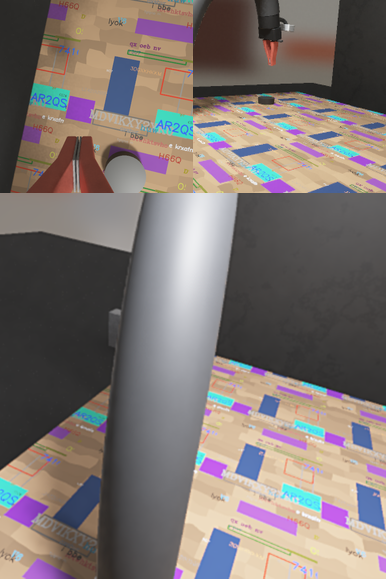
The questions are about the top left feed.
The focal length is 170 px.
Depth estimate for the spot at pixel 2,89, please. -> It's 98.8 cm away.
What's the 3D distance the spot at pixel 2,89 to the cylinder near 125,174? -> Estimated: 97.8 cm.
Checking: how far is the cylinder near 125,174 from my camera right now? -> 22.4 cm or so.
Can you tell how far the spot at pixel 145,120 is from the camera? -> The spot at pixel 145,120 sits about 24.4 cm away.
distance from the spot at pixel 145,120 to the spot at pixel 77,66? -> Somewhere around 13.0 cm.
